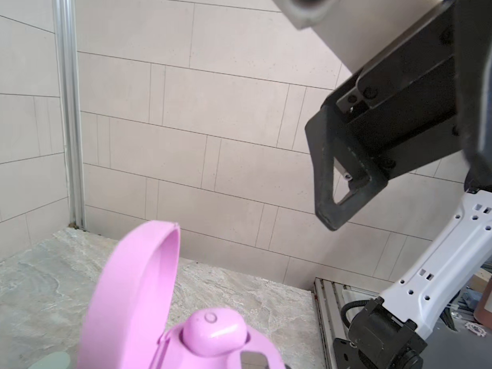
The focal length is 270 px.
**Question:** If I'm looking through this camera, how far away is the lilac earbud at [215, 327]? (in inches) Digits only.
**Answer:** 3.3

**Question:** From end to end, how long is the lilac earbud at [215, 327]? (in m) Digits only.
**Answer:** 0.020

